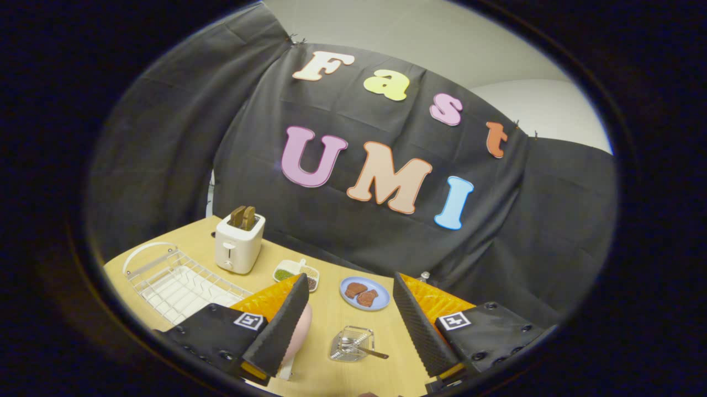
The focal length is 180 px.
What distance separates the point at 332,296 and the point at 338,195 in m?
0.531

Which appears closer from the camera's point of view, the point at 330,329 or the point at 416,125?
the point at 330,329

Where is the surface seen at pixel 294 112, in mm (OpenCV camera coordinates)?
(-327, -568, 792)

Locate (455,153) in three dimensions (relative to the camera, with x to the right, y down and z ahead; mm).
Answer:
(542, -336, 851)

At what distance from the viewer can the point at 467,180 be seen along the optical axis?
2.848 ft

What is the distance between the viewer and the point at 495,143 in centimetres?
83.4

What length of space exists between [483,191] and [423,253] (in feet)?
1.806

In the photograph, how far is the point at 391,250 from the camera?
90.6cm

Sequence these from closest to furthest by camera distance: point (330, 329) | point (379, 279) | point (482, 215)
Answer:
point (330, 329) < point (379, 279) < point (482, 215)

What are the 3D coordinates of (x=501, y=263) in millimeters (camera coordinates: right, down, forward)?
(844, 384, 752)

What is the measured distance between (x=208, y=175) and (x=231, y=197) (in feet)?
0.714

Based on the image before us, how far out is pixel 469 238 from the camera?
88.6 cm

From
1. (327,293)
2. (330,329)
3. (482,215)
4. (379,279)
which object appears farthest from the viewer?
(482,215)

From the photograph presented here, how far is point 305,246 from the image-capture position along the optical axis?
3.014ft

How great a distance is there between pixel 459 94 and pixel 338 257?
1.364 m

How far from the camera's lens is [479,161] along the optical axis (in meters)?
0.855

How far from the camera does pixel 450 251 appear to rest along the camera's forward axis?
0.859 meters

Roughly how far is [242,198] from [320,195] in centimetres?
45.6

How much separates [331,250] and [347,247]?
0.088m

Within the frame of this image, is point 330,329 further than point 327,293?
No

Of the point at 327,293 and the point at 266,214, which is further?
the point at 266,214

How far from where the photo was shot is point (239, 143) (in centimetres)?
80.0

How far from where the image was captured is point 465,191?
2.858ft
